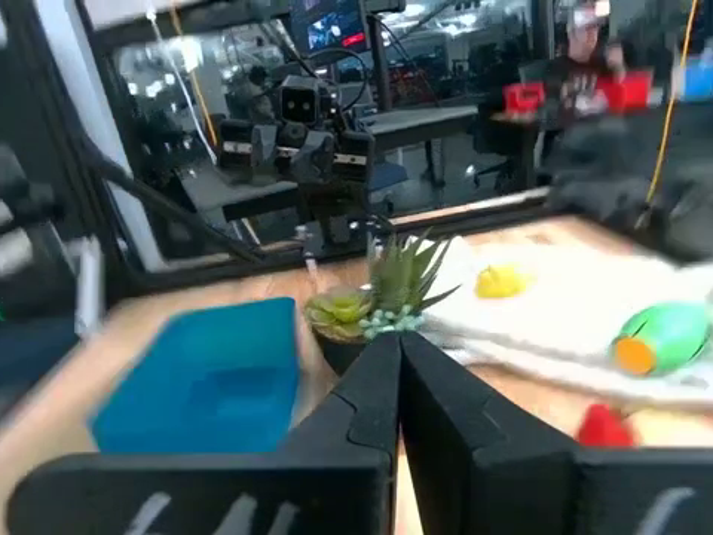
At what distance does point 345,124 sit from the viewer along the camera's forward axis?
58.1 cm

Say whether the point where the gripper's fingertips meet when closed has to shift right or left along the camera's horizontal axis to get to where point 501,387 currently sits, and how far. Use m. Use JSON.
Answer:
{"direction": "right", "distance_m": 0.107}

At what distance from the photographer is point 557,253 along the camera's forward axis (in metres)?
0.576

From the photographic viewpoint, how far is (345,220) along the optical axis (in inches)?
29.28

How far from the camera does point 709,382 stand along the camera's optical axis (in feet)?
1.091

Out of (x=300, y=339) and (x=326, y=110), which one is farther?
(x=326, y=110)

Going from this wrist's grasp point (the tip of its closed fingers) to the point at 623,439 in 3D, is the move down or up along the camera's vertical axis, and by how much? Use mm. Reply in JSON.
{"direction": "down", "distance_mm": 88}

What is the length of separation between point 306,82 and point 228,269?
13.18 inches

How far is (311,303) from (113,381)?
0.261 m

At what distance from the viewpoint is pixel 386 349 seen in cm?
9.3

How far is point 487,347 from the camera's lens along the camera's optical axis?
1.378 feet

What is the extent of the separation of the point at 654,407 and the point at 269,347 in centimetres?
33.4

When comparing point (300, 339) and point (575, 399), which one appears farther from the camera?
point (300, 339)

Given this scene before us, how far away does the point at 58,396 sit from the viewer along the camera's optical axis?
0.511m

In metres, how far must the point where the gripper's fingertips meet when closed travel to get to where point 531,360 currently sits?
0.323

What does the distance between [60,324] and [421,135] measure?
645mm

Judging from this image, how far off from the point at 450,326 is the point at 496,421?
0.384 metres

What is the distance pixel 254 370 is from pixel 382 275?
6.74 inches

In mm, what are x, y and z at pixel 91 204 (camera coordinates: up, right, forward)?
(94, -393, 711)

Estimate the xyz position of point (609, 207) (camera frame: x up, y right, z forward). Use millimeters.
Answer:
(86, 363, 685)

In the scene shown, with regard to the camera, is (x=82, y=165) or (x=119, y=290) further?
(x=119, y=290)

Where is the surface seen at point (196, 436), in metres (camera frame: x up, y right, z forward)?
(-0.109, -0.103, 0.309)

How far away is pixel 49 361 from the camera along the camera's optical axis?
0.602 metres

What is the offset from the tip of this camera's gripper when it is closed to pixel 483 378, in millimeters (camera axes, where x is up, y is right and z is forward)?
(-75, 97, 298)

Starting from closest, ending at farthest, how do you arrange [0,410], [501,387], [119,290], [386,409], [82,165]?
[386,409] < [501,387] < [0,410] < [82,165] < [119,290]

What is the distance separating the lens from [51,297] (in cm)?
81.2

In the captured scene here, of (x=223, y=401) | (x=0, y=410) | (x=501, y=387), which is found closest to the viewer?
(x=501, y=387)
